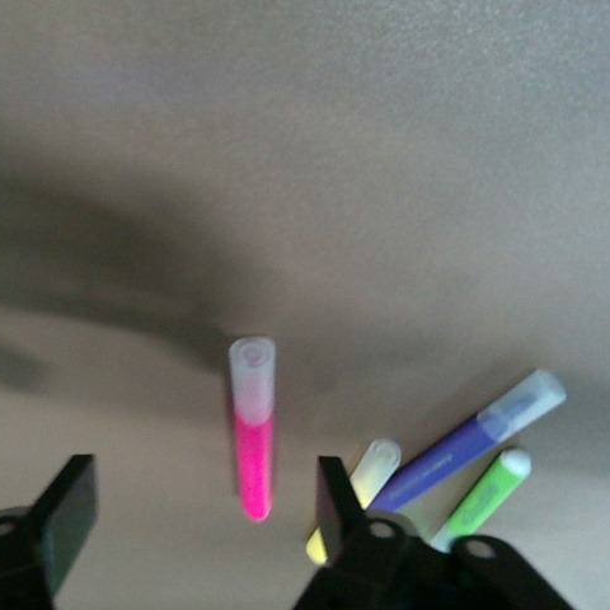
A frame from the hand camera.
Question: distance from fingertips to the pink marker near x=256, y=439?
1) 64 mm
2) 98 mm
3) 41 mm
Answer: 3) 41 mm

